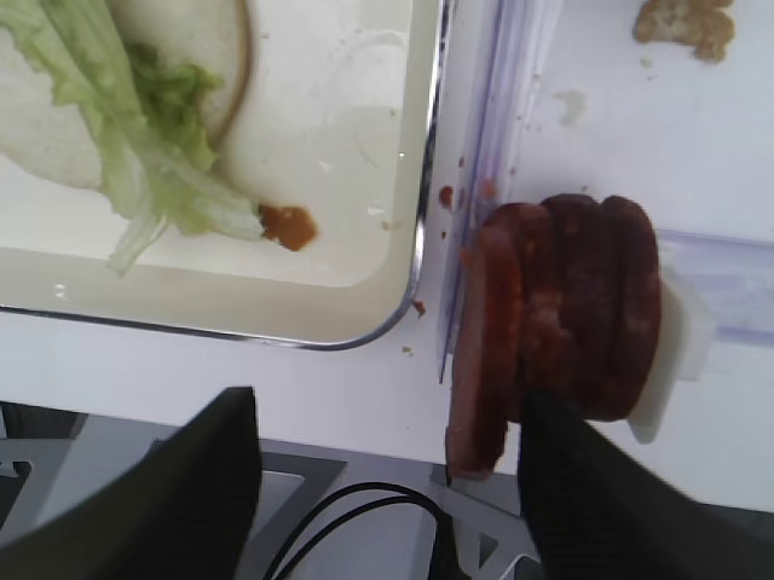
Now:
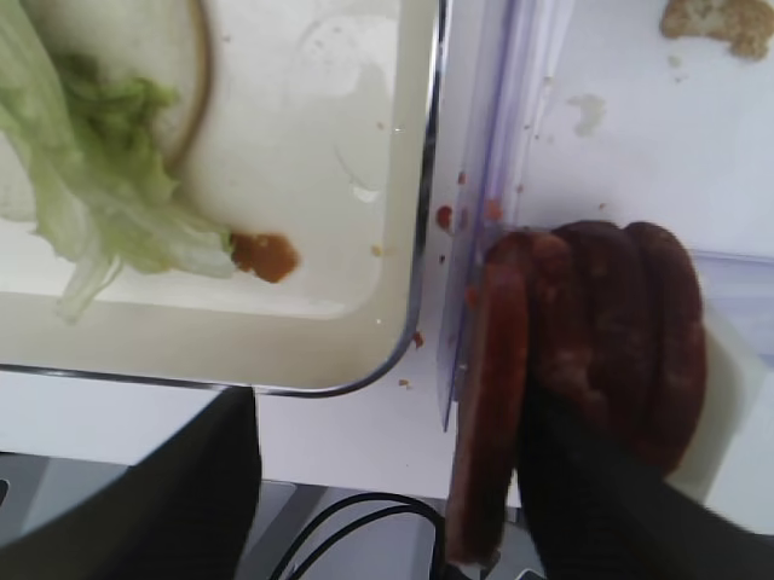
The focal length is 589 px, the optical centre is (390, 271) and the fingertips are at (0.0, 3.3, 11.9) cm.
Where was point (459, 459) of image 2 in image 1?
[463, 387]
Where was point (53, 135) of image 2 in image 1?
[124, 102]
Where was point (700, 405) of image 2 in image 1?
[655, 346]
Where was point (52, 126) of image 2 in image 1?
[123, 95]
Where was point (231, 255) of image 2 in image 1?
[260, 221]
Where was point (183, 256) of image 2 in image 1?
[219, 219]
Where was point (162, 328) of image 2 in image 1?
[197, 288]
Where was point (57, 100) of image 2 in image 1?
[127, 75]
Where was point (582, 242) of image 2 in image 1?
[559, 208]
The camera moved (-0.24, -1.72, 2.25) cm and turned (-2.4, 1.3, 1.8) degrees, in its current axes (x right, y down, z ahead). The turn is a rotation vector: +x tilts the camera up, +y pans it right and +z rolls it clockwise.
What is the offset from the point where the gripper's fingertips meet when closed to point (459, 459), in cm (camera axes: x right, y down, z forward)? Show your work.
In image 1: (463, 387)
Lens distortion: small
With the camera's turn undone = (463, 387) rotated by (2.4, -1.3, -1.8) degrees = (452, 359)
Parallax in y = 359 - 459 = -100 px
Pixels from centre = 359 - 271 = 88 px
Depth = (focal length * move down - pixels from centre * move ahead) / parallax = (589 * (-1.72) - 88 * 2.25) / (-100) = (-1013.08 - 198) / (-100) = -1211.08 / (-100) = 12.1 cm
Right of the camera = (x - centre x) * depth / focal length = (459 - 390) * 12.1 / 589 = 1.4 cm
Down from the camera = (y - centre y) * depth / focal length = (459 - 271) * 12.1 / 589 = 3.9 cm
Offset = (right, down, depth) - fingertips = (1.4, 3.9, 12.1) - (0.0, 3.3, 11.9) = (1.4, 0.6, 0.2) cm
Would the fingertips close on that exact spot? yes
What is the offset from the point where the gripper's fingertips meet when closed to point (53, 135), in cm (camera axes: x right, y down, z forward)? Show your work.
In image 1: (124, 102)
Lens distortion: small
With the camera's turn undone = (124, 102) rotated by (2.4, -1.3, -1.8) degrees = (98, 82)
Parallax in y = 82 - 135 = -53 px
Pixels from centre = 82 - 271 = -189 px
Depth = (focal length * move down - pixels from centre * move ahead) / parallax = (589 * (-1.72) - (-189) * 2.25) / (-53) = (-1013.08 - (-425.25)) / (-53) = -587.83 / (-53) = 11.1 cm
Right of the camera = (x - centre x) * depth / focal length = (53 - 390) * 11.1 / 589 = -6.4 cm
Down from the camera = (y - centre y) * depth / focal length = (135 - 271) * 11.1 / 589 = -2.6 cm
Offset = (right, down, depth) - fingertips = (-6.4, -2.6, 11.1) - (0.0, 3.3, 11.9) = (-6.4, -5.9, -0.8) cm
Would the fingertips close on that exact spot? no
